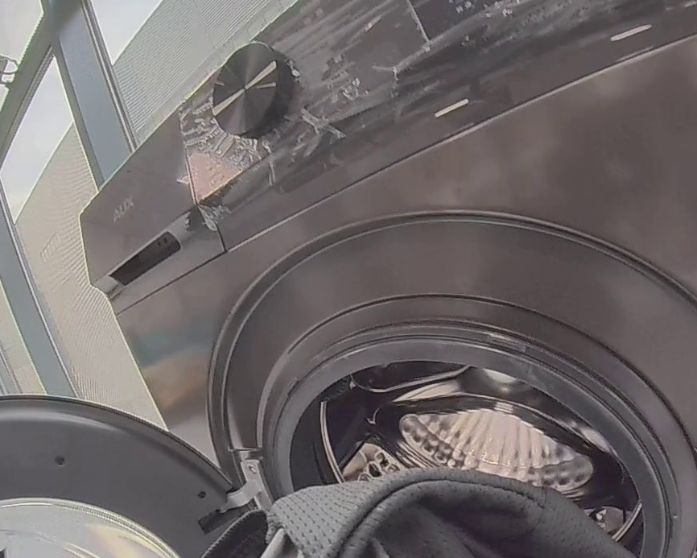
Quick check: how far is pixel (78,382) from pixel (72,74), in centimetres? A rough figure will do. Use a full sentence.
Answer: From pixel (78,382) to pixel (72,74) it is 160 centimetres.
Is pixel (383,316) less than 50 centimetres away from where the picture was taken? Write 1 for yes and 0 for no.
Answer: 1
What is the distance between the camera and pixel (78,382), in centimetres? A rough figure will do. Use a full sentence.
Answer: The range from the camera to pixel (78,382) is 198 centimetres.
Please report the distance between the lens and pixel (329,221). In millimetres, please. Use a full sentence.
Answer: The camera is separated from pixel (329,221) by 257 millimetres.
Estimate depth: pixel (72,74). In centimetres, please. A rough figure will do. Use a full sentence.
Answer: Pixel (72,74) is at a depth of 121 centimetres.
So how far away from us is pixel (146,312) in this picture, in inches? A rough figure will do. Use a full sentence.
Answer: Pixel (146,312) is at a depth of 15 inches.
